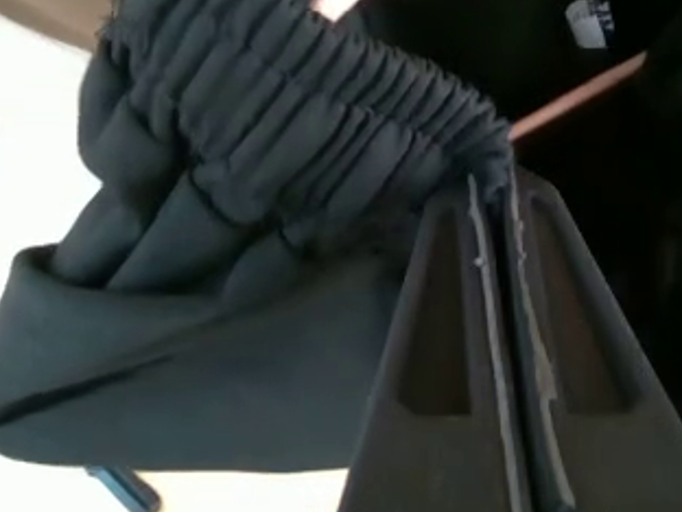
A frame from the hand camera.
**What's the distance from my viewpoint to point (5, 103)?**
23.8 in

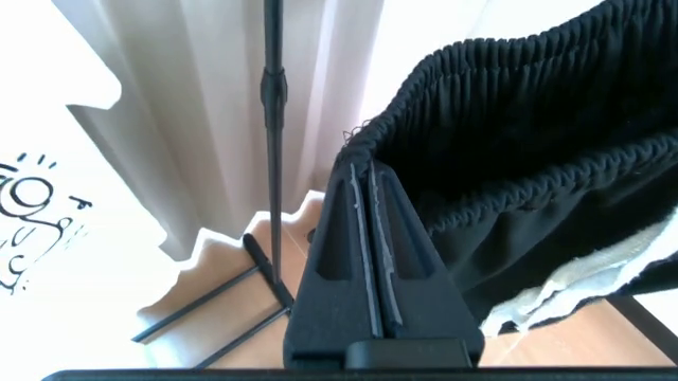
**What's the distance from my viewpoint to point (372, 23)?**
27.5 in

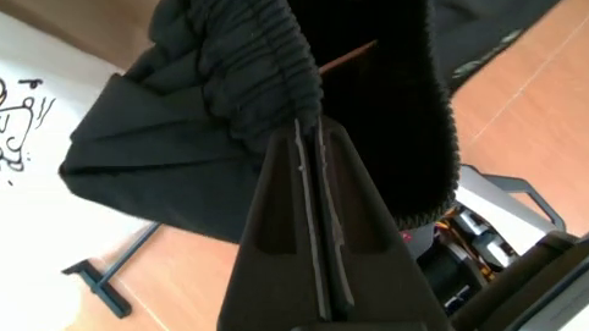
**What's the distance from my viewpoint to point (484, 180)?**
37.8 in

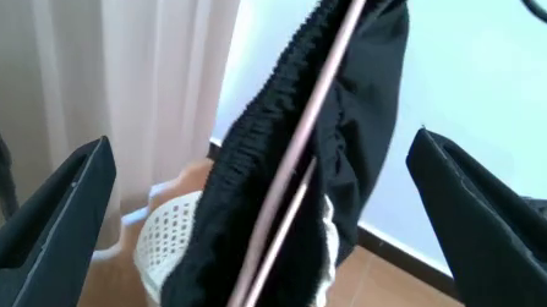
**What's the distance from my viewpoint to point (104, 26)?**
30.6 in

